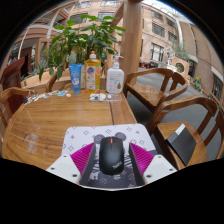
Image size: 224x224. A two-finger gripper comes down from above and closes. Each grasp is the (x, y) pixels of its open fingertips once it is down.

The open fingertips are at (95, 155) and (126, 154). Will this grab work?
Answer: Yes

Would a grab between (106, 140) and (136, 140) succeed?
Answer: No

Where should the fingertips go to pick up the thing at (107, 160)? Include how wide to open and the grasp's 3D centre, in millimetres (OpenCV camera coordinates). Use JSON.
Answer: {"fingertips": [[94, 155], [127, 154]], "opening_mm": 79, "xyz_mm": [-2, 103, 188]}

